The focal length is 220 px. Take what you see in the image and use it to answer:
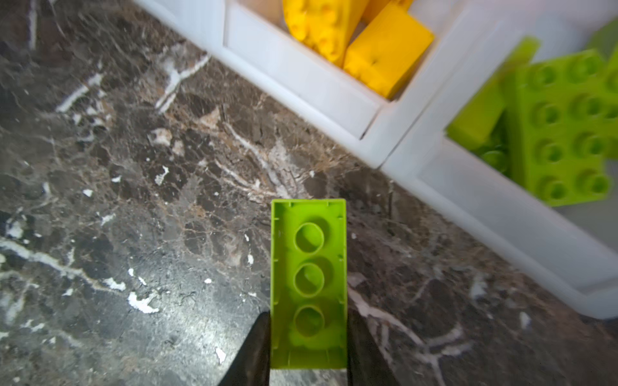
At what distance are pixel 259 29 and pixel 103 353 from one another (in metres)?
0.20

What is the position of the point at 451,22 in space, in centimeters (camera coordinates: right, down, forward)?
(5.3, -6.1, 7.9)

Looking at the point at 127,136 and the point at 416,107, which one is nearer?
the point at 416,107

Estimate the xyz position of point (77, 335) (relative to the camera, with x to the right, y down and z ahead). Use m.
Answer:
(-0.142, 0.078, 0.133)

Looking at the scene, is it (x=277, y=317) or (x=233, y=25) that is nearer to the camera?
(x=277, y=317)

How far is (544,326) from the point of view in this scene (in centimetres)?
12.8

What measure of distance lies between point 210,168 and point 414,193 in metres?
0.13

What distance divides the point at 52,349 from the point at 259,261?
0.449 ft

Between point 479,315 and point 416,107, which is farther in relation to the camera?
point 479,315

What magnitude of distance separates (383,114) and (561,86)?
8.5cm

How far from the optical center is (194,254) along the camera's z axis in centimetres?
13.8

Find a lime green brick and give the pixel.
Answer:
[308,277]

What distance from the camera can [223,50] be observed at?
4.74 inches

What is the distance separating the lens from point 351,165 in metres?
0.14

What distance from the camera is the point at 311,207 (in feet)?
0.31

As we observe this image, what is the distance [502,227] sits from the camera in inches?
4.00

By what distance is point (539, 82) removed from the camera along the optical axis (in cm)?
10.1

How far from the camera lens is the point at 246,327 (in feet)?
0.43
